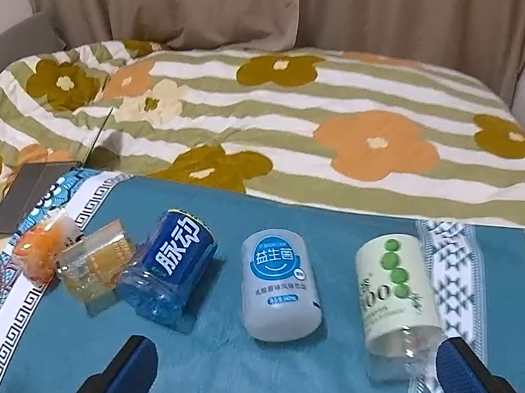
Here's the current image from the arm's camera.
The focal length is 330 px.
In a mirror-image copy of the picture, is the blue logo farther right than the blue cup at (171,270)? no
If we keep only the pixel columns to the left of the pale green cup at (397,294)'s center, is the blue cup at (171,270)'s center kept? yes
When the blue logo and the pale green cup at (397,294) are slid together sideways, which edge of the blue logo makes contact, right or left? right
